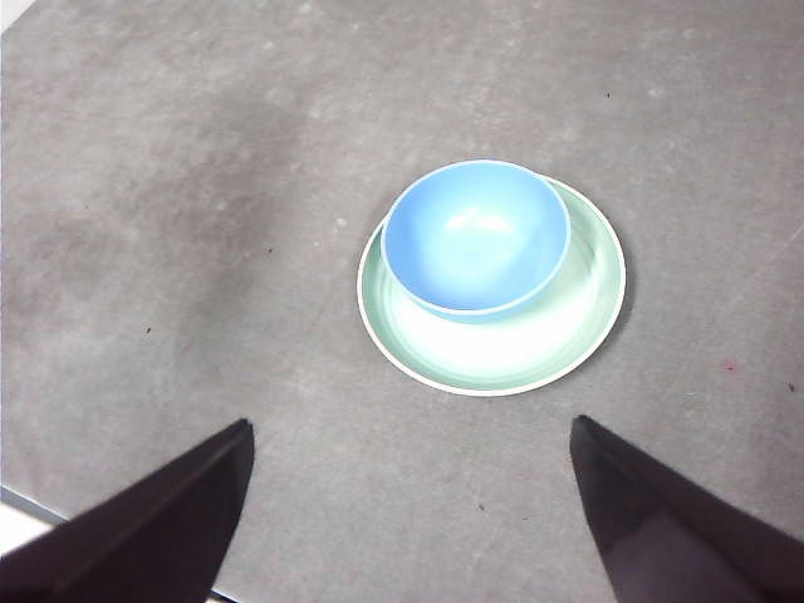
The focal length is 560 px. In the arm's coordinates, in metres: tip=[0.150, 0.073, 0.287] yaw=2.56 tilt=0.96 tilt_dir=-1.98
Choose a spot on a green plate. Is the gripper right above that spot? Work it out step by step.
Green plate: at (520, 352)
Spot straight below the gripper: (513, 585)
Gap right in the image ≈ 0.021 m
Gap up in the image ≈ 0.152 m
Image right, in the arm's axes = (cos(yaw), sin(yaw)) = (cos(2.56), sin(2.56)) = (-0.836, 0.549)
Image up, in the arm's axes = (-sin(yaw), cos(yaw)) = (-0.549, -0.836)
Move = gap right × image right + gap up × image up = 0.021 × (-0.836, 0.549) + 0.152 × (-0.549, -0.836) = (-0.101, -0.116) m
New position = tip + move = (0.150, 0.073) + (-0.101, -0.116) = (0.049, -0.043) m
Distance to move = √((-0.101)² + (-0.116)²) = 0.154 m
Lined up (within 0.02 m)? 0.154 ≥ 0.02, so no
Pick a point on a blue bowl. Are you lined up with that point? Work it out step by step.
Blue bowl: at (475, 235)
Spot straight below the gripper: (513, 585)
Gap right in the image ≈ -0.006 m
Gap up in the image ≈ 0.263 m
Image right, in the arm's axes = (cos(yaw), sin(yaw)) = (cos(2.56), sin(2.56)) = (-0.836, 0.549)
Image up, in the arm's axes = (-sin(yaw), cos(yaw)) = (-0.549, -0.836)
Move = gap right × image right + gap up × image up = -0.006 × (-0.836, 0.549) + 0.263 × (-0.549, -0.836) = (-0.139, -0.223) m
New position = tip + move = (0.150, 0.073) + (-0.139, -0.223) = (0.011, -0.150) m
Distance to move = √((-0.139)² + (-0.223)²) = 0.263 m
Lined up (within 0.02 m)? 0.263 ≥ 0.02, so no
